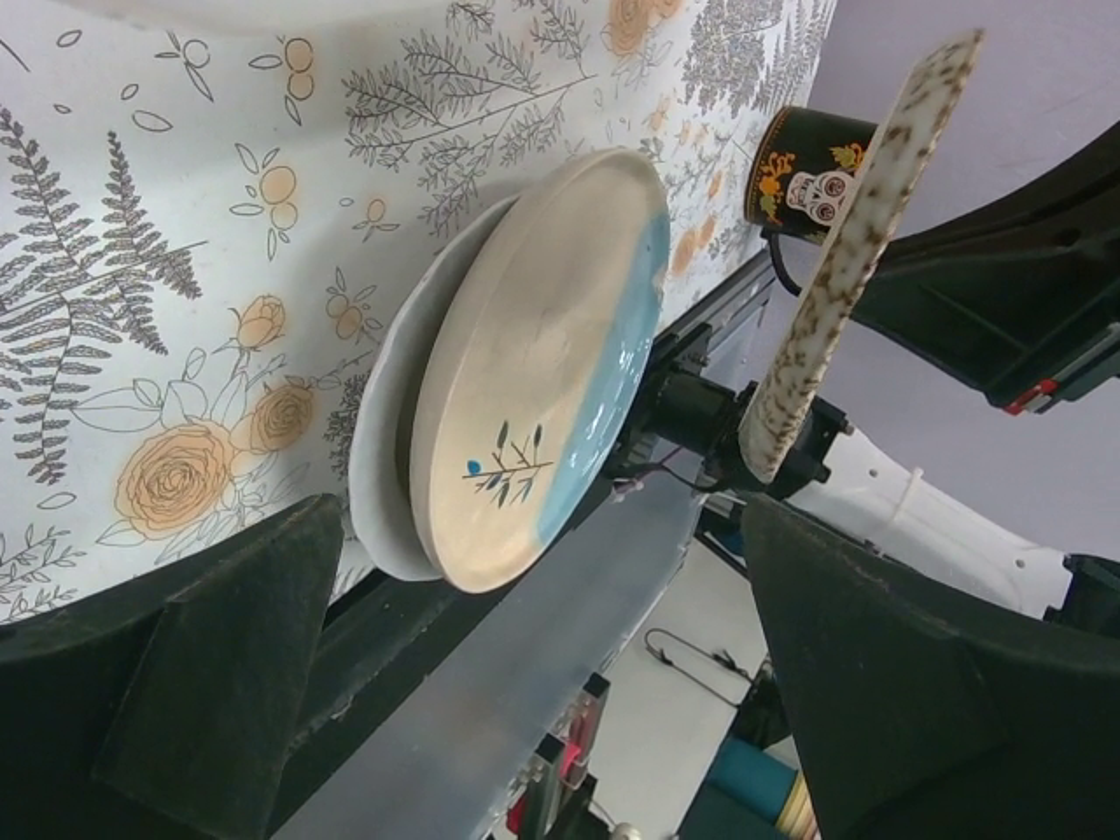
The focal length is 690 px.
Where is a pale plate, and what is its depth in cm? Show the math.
Location: (546, 336)
Endpoints: (448, 580), (623, 151)
Size in the image = √((623 - 448)² + (580 - 151)²) = 463 px
Physical size ≈ 18.7 cm
Distance = focal length · physical size / size in the image = 690 · 18.7 / 463 = 27.9 cm
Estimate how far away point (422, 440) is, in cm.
23.4
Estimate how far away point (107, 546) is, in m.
0.209
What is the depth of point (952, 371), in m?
0.273
